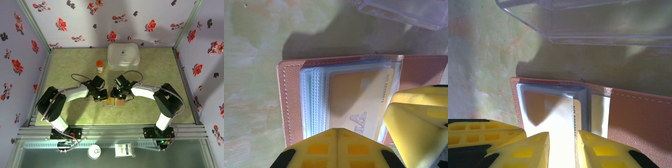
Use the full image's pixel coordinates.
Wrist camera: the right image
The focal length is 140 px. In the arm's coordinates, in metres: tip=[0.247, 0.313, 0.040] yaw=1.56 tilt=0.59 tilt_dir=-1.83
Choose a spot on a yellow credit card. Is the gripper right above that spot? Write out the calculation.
Yellow credit card: pixel (556, 121)
Where the gripper would land: (571, 129)
Gap right in the image: about -0.012 m
Gap up in the image: about 0.004 m
Image right, in the arm's axes = (cos(yaw), sin(yaw)) = (cos(1.56), sin(1.56)) = (0.011, 1.000)
Image up, in the arm's axes = (-sin(yaw), cos(yaw)) = (-1.000, 0.011)
Move = gap right * image right + gap up * image up = -0.012 * (0.011, 1.000) + 0.004 * (-1.000, 0.011) = (-0.004, -0.012) m
Goal = tip + move = (0.247, 0.313) + (-0.004, -0.012) = (0.243, 0.301) m
Distance to move = sqrt((-0.004)^2 + (-0.012)^2) = 0.013 m
Lined up (within 0.02 m)? 0.013 < 0.02, so yes
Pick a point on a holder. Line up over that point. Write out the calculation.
Holder: pixel (640, 119)
Where the gripper would land: (571, 129)
Gap right in the image: about 0.043 m
Gap up in the image: about 0.013 m
Image right, in the arm's axes = (cos(yaw), sin(yaw)) = (cos(1.56), sin(1.56)) = (0.011, 1.000)
Image up, in the arm's axes = (-sin(yaw), cos(yaw)) = (-1.000, 0.011)
Move = gap right * image right + gap up * image up = 0.043 * (0.011, 1.000) + 0.013 * (-1.000, 0.011) = (-0.013, 0.043) m
Goal = tip + move = (0.247, 0.313) + (-0.013, 0.043) = (0.234, 0.356) m
Distance to move = sqrt((-0.013)^2 + 0.043^2) = 0.045 m
Lined up already (within 0.02 m)? 0.045 >= 0.02, so no
